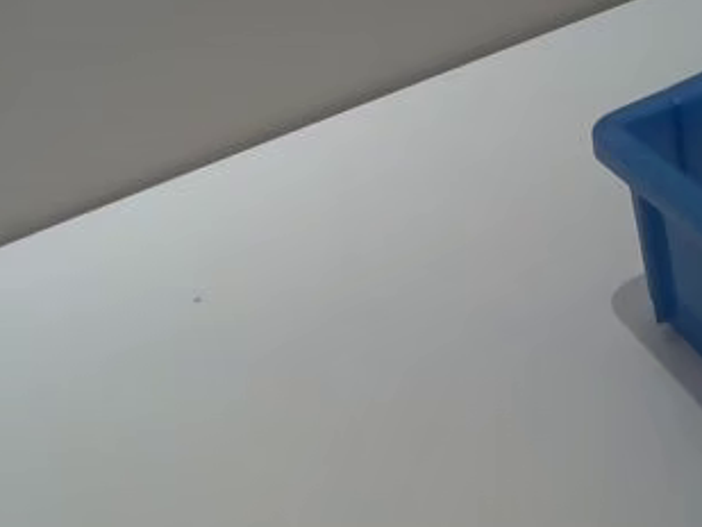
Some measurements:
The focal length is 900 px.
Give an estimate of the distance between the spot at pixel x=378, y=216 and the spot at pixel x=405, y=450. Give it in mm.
147 millimetres.
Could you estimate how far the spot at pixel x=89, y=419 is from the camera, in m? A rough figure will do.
0.35 metres.
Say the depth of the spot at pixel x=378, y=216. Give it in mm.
406 millimetres.
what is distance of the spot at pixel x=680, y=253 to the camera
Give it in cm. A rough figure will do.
26 centimetres.
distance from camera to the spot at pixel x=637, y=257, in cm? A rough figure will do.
33 centimetres.
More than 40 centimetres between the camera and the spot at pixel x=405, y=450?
No.
